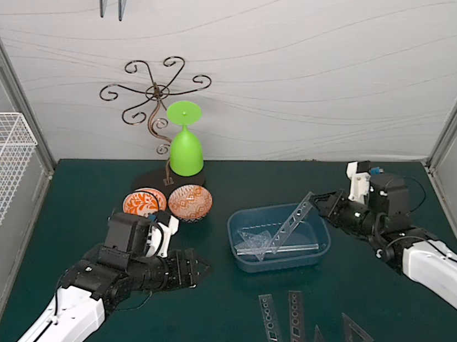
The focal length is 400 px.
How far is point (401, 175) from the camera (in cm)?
122.3
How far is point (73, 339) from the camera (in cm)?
51.1
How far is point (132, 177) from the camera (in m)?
1.174
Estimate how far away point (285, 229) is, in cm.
90.7
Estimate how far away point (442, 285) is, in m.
0.574
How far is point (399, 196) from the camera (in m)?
0.683
